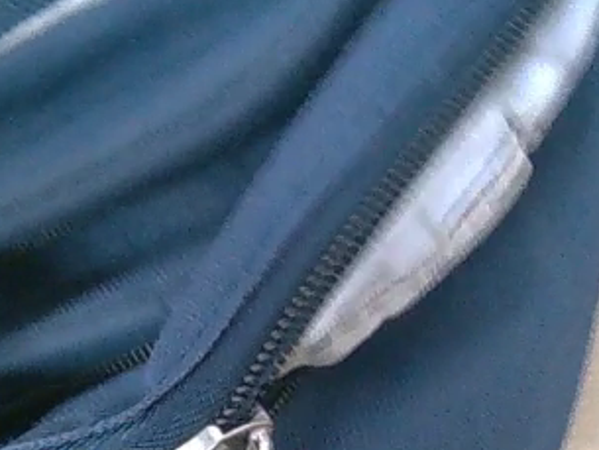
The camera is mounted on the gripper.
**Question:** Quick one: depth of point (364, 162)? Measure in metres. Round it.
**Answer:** 0.10 m

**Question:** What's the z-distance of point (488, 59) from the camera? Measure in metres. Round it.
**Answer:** 0.11 m

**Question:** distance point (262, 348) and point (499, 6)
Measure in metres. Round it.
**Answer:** 0.05 m

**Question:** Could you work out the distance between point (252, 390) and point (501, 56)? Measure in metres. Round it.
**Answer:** 0.06 m

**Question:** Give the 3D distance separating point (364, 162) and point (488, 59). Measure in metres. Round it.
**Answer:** 0.02 m

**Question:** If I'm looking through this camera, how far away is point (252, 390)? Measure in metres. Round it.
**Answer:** 0.09 m

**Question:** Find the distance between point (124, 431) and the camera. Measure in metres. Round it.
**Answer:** 0.09 m

